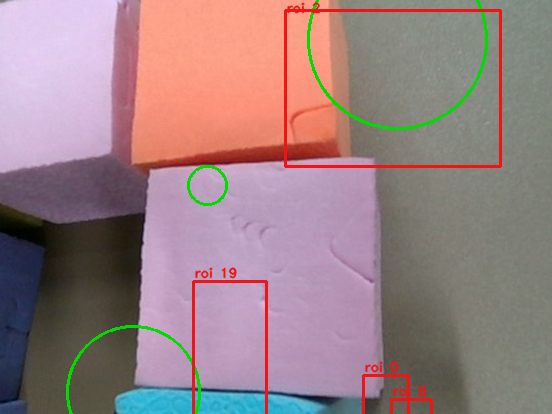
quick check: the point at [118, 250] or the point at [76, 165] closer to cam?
point at [76, 165]

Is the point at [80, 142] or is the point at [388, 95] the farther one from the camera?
point at [388, 95]

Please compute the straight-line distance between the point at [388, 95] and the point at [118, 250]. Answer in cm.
12.2

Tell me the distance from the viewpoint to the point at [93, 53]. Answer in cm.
16.5

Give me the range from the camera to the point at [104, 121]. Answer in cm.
15.7

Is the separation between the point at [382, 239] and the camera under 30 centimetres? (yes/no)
yes

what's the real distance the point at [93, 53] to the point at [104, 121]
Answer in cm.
2.4

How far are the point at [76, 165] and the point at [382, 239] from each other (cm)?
10.6

